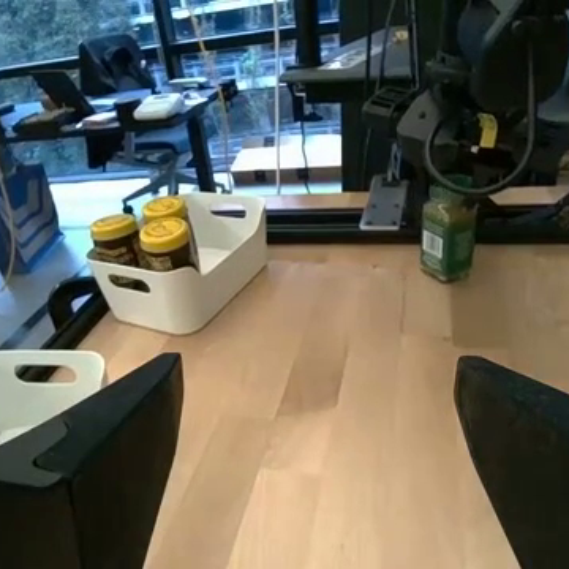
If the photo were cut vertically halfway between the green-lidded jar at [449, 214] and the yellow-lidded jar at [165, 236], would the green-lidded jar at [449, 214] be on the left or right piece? right
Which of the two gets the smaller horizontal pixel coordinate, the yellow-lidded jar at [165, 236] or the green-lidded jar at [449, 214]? the yellow-lidded jar
